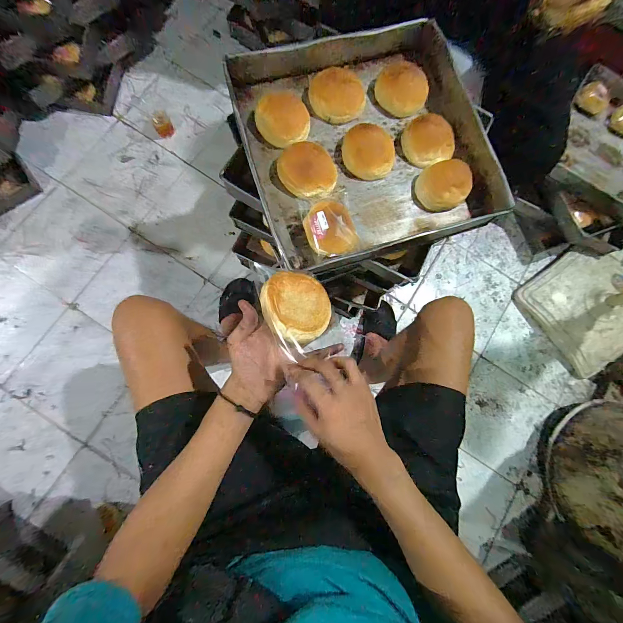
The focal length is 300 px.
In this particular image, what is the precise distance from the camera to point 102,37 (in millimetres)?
1079

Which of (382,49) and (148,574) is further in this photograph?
(382,49)

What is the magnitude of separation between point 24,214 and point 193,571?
132.2 cm

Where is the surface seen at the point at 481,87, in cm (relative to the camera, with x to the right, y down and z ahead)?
(47.7, -63.1, 84.7)

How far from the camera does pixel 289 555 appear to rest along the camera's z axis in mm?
361

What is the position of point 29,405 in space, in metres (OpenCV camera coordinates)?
(-0.889, 0.296, 0.948)

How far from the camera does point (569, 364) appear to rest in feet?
3.537

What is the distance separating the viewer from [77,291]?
101.2cm

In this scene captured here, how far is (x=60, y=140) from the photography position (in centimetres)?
111.1

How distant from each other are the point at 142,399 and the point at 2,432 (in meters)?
0.882

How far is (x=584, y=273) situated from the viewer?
3.569 feet

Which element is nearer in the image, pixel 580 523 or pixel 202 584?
pixel 202 584

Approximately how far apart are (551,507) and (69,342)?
5.447ft

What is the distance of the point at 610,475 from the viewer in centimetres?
79.2

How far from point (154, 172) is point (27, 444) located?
3.223ft

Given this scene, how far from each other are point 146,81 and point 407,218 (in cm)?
130.0

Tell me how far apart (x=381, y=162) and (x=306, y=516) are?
0.597m

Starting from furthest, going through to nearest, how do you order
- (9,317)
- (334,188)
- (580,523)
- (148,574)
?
(9,317) > (580,523) > (334,188) > (148,574)

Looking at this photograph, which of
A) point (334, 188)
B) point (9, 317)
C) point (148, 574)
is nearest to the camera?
point (148, 574)

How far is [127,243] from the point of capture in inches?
41.90

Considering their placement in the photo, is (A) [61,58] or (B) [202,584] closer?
(B) [202,584]

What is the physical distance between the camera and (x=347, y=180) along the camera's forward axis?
0.575m

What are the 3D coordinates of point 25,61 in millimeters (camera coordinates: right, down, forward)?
(-932, -812, 979)
